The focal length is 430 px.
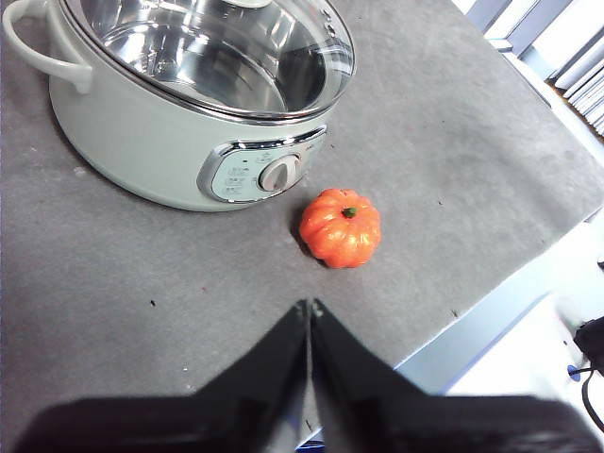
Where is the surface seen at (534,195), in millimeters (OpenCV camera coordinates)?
(359, -50, 685)

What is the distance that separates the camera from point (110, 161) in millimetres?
351

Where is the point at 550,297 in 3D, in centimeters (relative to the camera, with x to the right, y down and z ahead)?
(30.9, 9.1, 55.1)

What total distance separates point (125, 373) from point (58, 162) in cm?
20.0

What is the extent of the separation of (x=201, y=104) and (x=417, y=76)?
54.8cm

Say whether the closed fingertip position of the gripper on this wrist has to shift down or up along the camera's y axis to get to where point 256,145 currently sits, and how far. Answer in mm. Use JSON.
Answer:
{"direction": "up", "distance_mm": 88}

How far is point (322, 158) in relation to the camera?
52.9 centimetres

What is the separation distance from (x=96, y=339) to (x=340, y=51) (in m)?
0.326

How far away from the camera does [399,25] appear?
0.817 m

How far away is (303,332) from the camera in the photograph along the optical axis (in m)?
0.111

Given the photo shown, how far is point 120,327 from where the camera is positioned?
0.331m

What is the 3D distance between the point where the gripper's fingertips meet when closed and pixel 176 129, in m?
0.218

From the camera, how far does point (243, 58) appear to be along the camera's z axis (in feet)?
1.538

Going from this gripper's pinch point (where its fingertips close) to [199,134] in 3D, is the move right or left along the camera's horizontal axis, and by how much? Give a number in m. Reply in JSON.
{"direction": "left", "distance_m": 0.077}

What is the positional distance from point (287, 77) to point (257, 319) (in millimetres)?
257

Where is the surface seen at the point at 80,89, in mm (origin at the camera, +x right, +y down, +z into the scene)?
(-163, -99, 308)

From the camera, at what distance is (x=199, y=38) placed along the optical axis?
450 millimetres

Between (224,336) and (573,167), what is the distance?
2.419ft

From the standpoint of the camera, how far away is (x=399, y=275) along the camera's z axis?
1.559 ft

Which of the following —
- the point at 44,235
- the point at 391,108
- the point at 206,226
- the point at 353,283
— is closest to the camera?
the point at 44,235

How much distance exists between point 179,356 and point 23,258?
0.141 metres

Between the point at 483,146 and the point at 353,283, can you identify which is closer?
the point at 353,283

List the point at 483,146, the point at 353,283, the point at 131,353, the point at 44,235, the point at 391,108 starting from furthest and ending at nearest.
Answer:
the point at 483,146, the point at 391,108, the point at 353,283, the point at 44,235, the point at 131,353

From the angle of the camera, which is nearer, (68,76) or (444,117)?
(68,76)

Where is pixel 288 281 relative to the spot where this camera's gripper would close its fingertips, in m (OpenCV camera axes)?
(-0.020, 0.026, 0.279)

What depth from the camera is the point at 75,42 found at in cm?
29.4

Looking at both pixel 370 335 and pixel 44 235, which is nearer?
pixel 44 235
